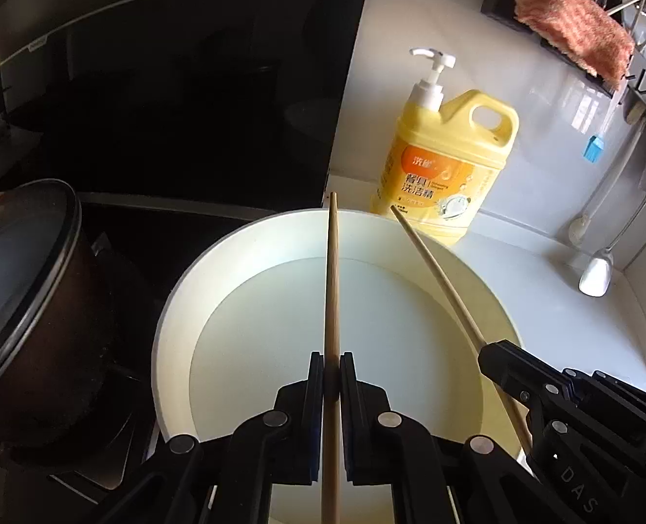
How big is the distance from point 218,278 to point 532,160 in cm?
45.2

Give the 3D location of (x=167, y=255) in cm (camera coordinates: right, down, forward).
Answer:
(-18.4, -1.1, 32.0)

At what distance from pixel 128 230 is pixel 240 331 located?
9.39 inches

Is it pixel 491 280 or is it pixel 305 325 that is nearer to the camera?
pixel 305 325

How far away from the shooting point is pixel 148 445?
17.7 centimetres

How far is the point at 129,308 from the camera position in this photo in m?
0.209

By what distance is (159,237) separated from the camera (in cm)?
33.7

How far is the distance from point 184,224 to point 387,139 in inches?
11.41

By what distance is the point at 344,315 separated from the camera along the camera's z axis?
26.9 cm

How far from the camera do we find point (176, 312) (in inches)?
7.61

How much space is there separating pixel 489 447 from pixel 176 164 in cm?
40.0

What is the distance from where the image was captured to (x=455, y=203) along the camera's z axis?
336 mm

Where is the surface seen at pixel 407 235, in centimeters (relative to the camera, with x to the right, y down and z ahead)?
(8.3, -2.8, 28.8)

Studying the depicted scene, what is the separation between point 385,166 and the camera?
336mm

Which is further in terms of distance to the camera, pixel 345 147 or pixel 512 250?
pixel 512 250

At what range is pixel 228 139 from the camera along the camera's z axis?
1.015 ft

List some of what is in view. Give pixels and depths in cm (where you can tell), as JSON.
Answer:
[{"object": "yellow dish-soap bottle", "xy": [448, 165], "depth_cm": 29.7}, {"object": "lidded dark pot", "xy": [5, 301]}, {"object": "pink cloth", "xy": [569, 5]}, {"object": "wooden chopstick", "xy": [331, 281], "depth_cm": 15.8}]

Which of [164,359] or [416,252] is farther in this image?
[416,252]
